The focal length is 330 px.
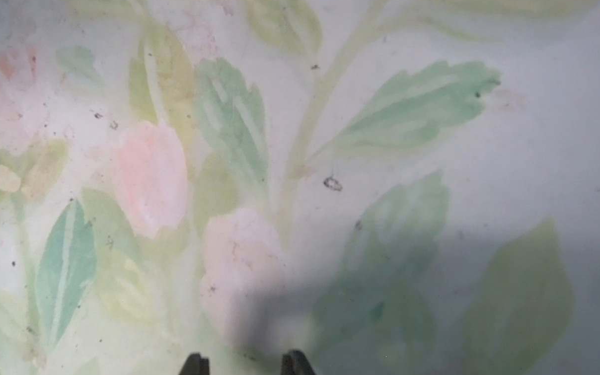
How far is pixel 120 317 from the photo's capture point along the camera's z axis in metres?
0.116

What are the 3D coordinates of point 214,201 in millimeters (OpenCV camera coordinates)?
(-30, 5, 114)

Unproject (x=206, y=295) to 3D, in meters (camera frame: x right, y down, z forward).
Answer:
(-0.033, 0.035, 0.113)

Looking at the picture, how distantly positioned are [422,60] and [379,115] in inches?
0.77

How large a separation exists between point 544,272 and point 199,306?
0.331 ft

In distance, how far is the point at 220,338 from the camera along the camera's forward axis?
112mm

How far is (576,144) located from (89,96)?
0.158 meters

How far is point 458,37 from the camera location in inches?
4.26

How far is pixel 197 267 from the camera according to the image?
114 millimetres

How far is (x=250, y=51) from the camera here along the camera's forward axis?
11.3 cm

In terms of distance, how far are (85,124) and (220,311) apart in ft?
0.280

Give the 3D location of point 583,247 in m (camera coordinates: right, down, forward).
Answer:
(0.072, 0.014, 0.105)

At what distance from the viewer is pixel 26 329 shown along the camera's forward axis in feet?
0.392

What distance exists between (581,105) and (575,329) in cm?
5.5

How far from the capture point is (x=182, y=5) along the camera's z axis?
116 millimetres

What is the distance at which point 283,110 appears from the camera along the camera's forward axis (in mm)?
112

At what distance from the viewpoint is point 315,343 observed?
110 mm

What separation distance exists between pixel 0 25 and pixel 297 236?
155 mm
